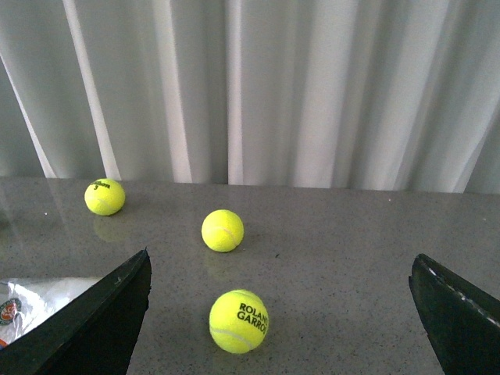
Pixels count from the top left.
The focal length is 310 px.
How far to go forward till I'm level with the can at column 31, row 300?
16.7 cm
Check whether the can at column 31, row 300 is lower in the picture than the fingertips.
yes
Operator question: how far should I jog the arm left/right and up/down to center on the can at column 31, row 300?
left 26.0 cm, down 21.7 cm
